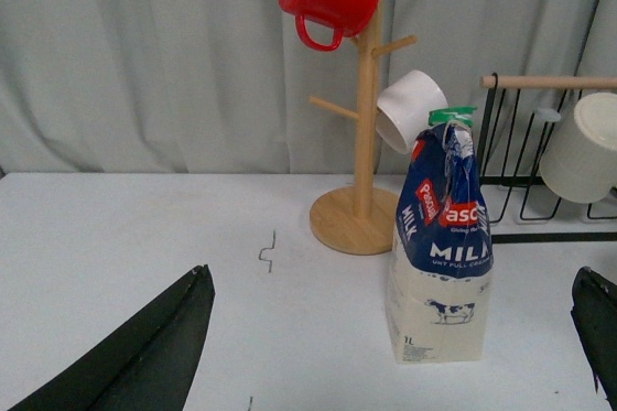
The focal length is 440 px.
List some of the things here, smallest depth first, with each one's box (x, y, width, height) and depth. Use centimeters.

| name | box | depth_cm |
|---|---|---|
| milk carton | [386, 121, 106, 243] | 32.5 |
| white cup | [376, 71, 71, 83] | 46.2 |

